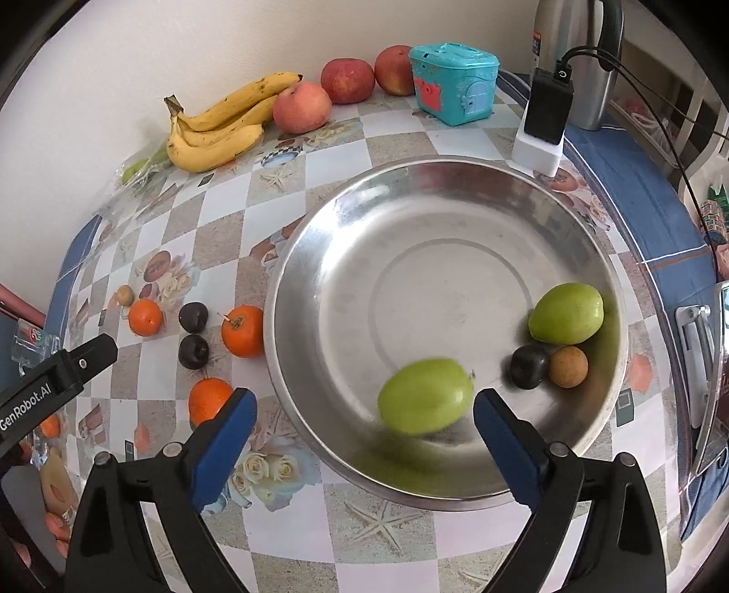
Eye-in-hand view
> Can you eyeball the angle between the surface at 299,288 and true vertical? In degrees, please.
33°
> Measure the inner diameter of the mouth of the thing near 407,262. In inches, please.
9 inches
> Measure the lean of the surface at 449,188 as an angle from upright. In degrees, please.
38°
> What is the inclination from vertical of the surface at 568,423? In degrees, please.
29°
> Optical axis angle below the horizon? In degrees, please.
63°
